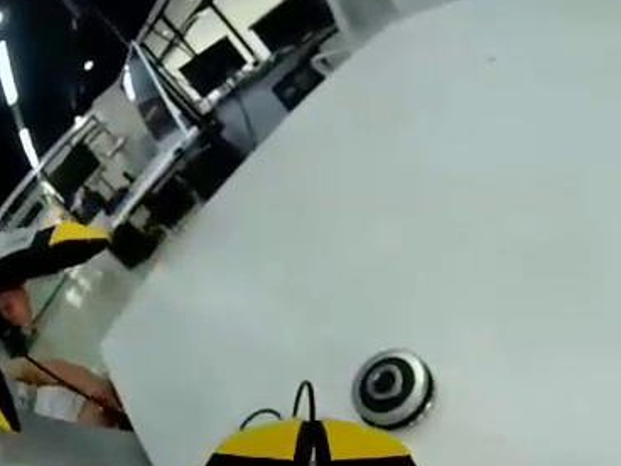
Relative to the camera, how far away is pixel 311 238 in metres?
0.346

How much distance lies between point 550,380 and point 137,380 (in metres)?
0.398

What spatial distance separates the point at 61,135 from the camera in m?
4.474

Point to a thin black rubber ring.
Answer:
[299, 402]

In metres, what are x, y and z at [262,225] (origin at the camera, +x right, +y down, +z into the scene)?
(-0.059, -0.009, 0.436)

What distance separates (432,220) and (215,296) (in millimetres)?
245

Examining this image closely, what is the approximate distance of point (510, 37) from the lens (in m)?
0.418

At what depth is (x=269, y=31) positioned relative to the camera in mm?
3211

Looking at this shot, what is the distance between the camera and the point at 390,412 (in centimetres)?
15.3

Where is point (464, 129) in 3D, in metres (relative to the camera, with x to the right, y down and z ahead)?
(0.153, -0.104, 0.321)

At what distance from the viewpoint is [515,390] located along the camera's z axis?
0.452ft

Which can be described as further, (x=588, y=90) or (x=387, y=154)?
(x=387, y=154)

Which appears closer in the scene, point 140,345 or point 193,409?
point 193,409

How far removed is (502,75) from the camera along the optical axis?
0.355m

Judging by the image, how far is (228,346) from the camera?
11.76 inches

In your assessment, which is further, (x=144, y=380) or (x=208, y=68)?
(x=208, y=68)

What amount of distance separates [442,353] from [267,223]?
0.292 metres

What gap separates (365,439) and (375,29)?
186.1 cm
